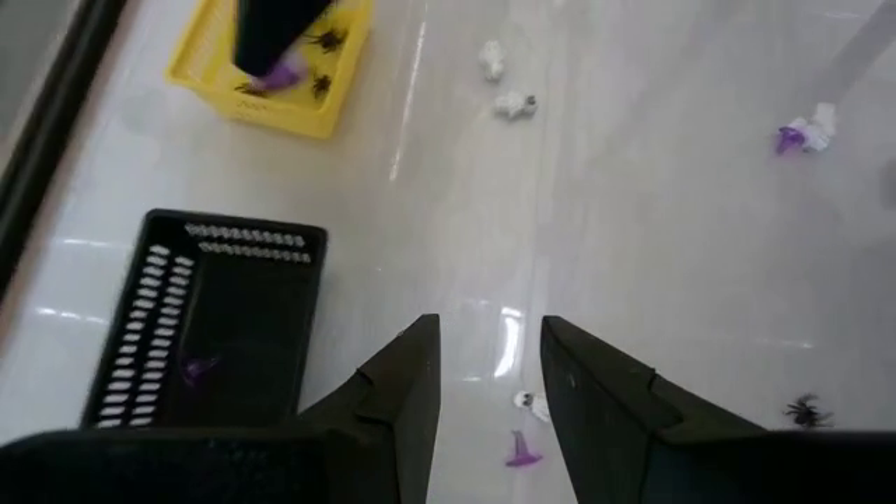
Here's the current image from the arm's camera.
gripper-closest of the black basket seen at (206, 342) and the black spider seen at (809, 419) - The black basket.
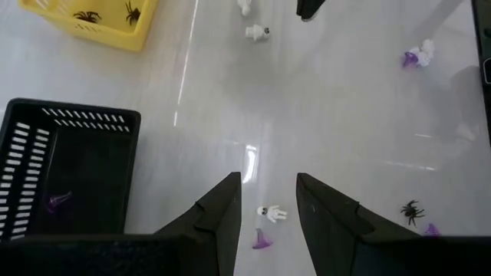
gripper-closest of the black basket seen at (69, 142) and the black spider seen at (411, 211) - The black basket.
